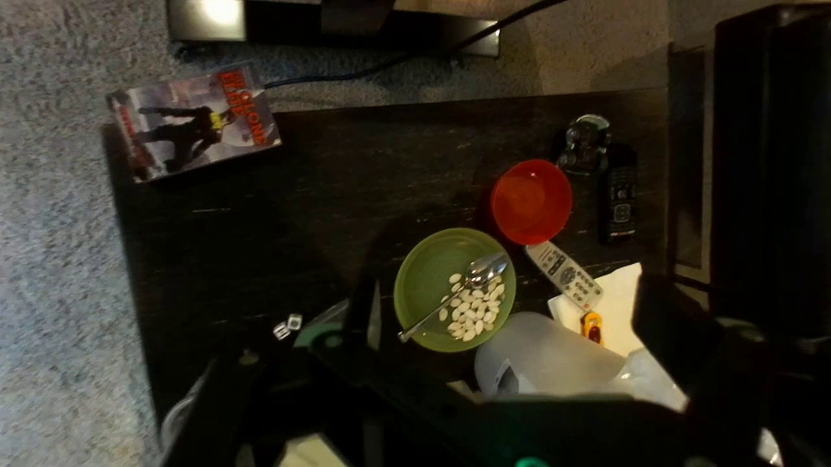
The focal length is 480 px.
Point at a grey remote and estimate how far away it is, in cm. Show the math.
Location: (565, 275)
Endpoints: (553, 283), (575, 261)
Apparent size = √((575 − 553)² + (283 − 261)²) = 31 px
Physical size ≈ 4.7 cm
Distance from the camera = focal length × physical size ÷ apparent size = 480 × 4.7 ÷ 31 = 72.8 cm
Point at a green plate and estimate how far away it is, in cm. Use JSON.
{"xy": [421, 279], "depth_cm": 68.1}
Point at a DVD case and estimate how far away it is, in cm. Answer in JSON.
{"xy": [195, 124], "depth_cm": 60.0}
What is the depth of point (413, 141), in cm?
66.4
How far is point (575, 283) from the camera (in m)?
0.722
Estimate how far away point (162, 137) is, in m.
0.595
